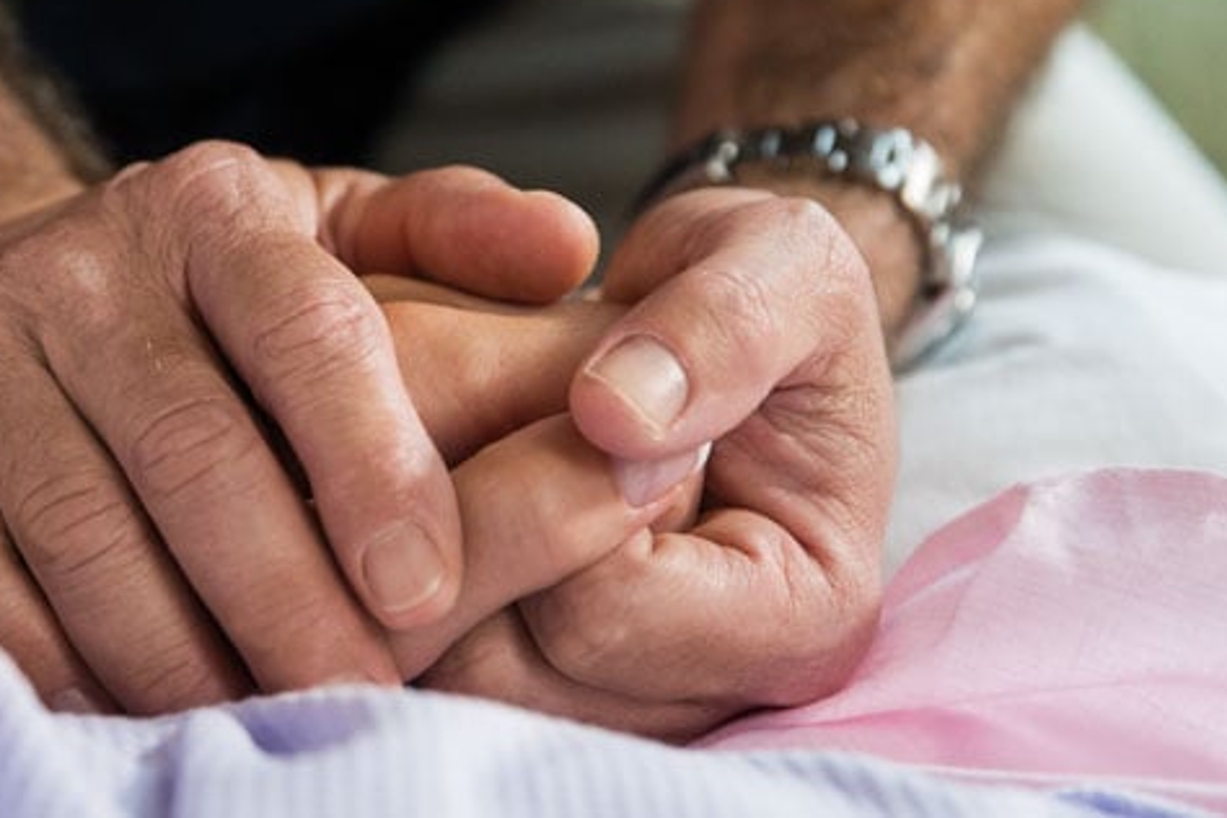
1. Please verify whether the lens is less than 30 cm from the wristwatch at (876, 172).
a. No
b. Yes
a.
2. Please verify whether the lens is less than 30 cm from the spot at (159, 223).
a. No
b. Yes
a.
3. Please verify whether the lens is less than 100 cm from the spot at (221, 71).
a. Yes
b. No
a.
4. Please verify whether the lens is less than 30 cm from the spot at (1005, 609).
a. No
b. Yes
a.
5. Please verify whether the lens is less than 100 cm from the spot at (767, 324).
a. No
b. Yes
b.
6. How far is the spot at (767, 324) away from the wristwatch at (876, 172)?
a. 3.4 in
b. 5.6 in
b.
